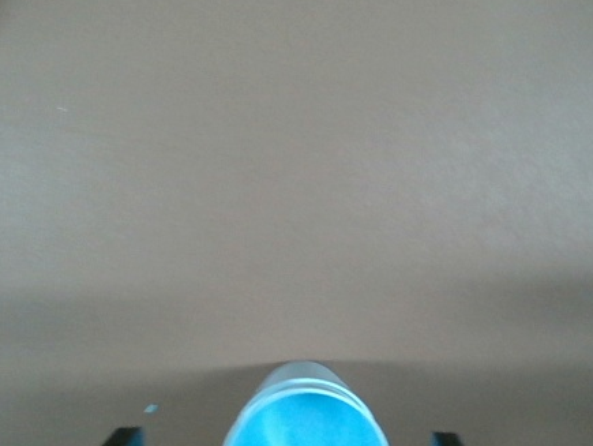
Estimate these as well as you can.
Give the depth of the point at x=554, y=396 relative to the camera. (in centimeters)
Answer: 34.2 cm
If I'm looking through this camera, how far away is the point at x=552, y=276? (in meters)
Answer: 0.345 m
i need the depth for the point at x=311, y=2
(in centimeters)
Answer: 34.9 cm
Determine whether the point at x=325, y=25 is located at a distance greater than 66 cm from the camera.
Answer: No
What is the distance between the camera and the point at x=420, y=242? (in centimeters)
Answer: 34.5 cm
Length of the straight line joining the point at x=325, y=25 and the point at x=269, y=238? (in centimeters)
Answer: 14.1 cm
